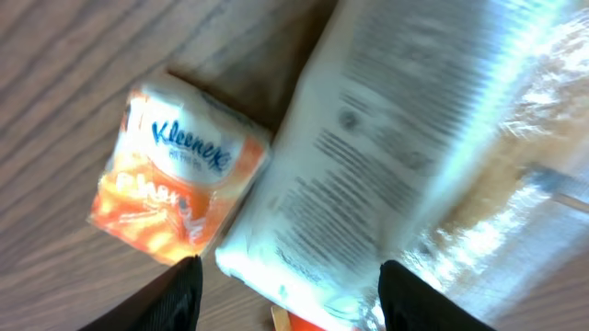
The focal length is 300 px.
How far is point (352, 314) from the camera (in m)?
0.13
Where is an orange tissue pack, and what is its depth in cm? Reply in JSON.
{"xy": [189, 159], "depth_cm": 11.2}
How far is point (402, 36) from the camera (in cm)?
7.6
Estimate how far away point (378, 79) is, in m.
0.08
